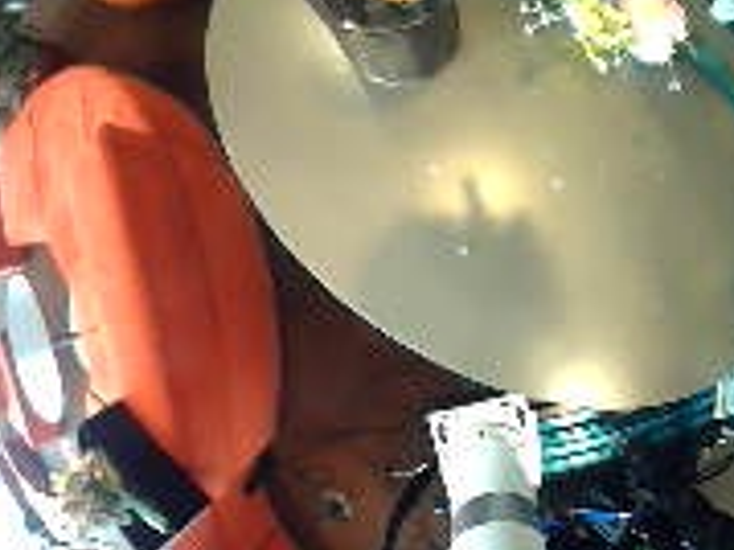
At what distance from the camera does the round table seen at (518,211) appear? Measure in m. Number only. 0.281
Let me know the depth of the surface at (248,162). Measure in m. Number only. 0.337
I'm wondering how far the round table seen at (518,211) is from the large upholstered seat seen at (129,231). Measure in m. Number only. 0.708
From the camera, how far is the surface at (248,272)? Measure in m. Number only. 1.009
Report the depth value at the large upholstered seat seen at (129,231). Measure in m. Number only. 0.557
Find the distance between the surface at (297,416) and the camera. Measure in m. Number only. 1.150
